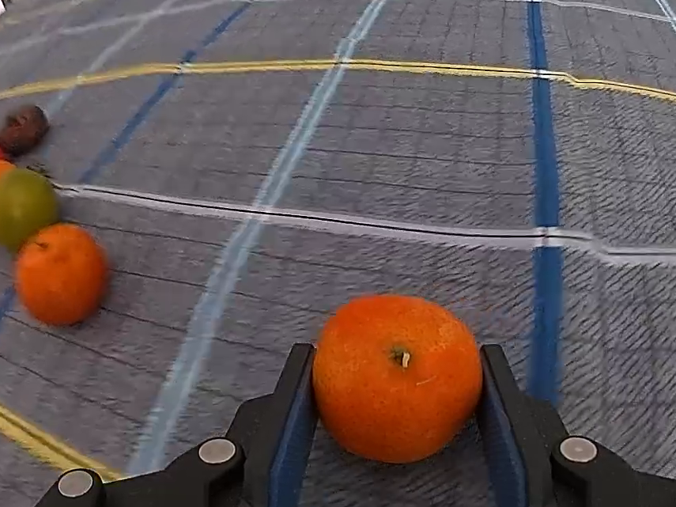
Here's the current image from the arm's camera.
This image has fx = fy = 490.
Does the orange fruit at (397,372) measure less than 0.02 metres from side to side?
No
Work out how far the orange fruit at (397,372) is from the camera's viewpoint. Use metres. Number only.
0.093
